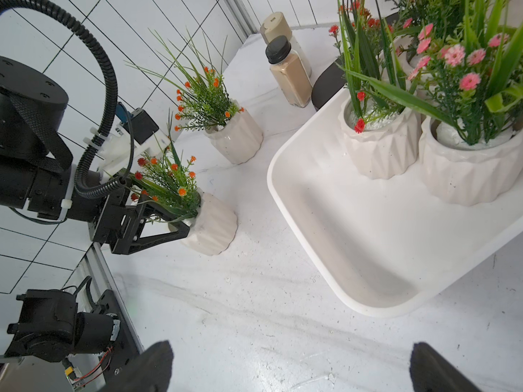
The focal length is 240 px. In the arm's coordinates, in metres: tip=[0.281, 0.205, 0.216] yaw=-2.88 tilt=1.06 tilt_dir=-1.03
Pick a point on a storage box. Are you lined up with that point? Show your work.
Storage box: pixel (346, 240)
Where the gripper would land if lowered straight down: (376, 366)
Error right in the image ≈ -0.015 m
Error up in the image ≈ 0.134 m
Image right, in the arm's axes = (cos(yaw), sin(yaw)) = (cos(-2.88), sin(-2.88)) = (-0.966, -0.259)
Image up, in the arm's axes = (-sin(yaw), cos(yaw)) = (0.259, -0.966)
Move = error right × image right + error up × image up = -0.015 × (-0.966, -0.259) + 0.134 × (0.259, -0.966) = (0.049, -0.126) m
Target = tip + move = (0.281, 0.205) + (0.049, -0.126) = (0.330, 0.079) m
Distance to move = √(0.049² + (-0.126)²) = 0.135 m
Lined up (within 0.02 m)? 0.135 ≥ 0.02, so no
